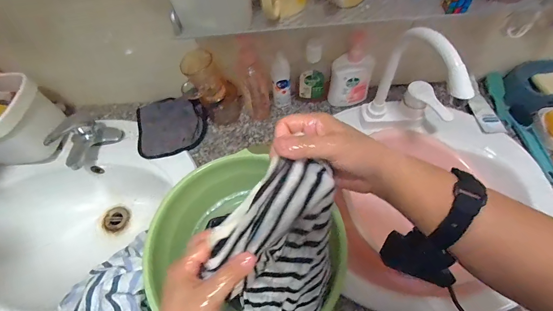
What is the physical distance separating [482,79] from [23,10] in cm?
112.2

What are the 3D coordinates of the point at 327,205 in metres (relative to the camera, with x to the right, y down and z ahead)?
(0.053, 0.052, 0.305)

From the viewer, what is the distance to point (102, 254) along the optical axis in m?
0.735

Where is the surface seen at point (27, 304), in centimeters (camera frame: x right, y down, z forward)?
(-50.4, 30.2, 58.8)

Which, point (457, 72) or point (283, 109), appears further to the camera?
point (283, 109)

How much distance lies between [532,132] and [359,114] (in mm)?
372

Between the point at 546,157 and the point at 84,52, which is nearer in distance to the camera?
the point at 546,157

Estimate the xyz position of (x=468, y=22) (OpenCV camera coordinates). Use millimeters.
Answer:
(429, -297, 650)

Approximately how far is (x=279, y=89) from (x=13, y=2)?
642 millimetres

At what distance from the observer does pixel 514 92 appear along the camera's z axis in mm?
708

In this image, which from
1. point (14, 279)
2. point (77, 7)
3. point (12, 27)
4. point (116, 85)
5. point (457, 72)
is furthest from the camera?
point (116, 85)

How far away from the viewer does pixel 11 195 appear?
0.658 metres

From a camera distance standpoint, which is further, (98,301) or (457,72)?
(98,301)

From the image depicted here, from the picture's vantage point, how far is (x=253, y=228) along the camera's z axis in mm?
282

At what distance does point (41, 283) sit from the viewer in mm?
628

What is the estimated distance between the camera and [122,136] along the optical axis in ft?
2.337

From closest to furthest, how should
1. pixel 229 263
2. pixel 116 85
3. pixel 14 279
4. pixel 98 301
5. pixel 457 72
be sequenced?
pixel 229 263 < pixel 457 72 < pixel 98 301 < pixel 14 279 < pixel 116 85

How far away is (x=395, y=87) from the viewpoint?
2.483ft

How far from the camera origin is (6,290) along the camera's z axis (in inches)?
22.81

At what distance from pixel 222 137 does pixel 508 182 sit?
63.5 centimetres

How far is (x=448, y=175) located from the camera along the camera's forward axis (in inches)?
10.66

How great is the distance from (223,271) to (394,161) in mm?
191

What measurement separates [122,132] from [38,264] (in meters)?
0.340
